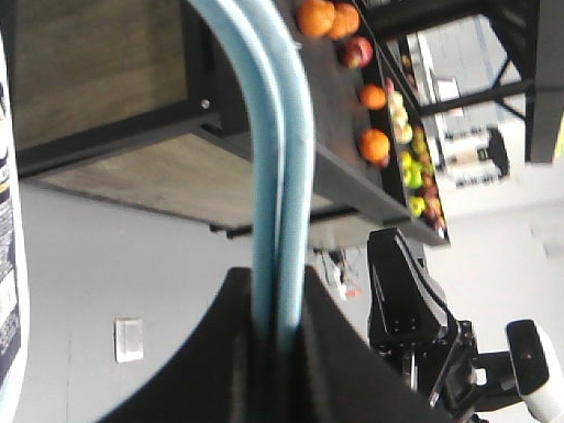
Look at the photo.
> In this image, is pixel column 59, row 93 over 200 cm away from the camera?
No
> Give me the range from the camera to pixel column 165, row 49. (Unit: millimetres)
About 995 mm
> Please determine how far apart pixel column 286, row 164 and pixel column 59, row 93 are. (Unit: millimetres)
About 1120 mm
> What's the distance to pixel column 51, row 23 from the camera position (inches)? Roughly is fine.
About 44 in
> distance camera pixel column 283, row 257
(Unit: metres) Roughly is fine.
About 0.10 m
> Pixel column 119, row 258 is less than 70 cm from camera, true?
No
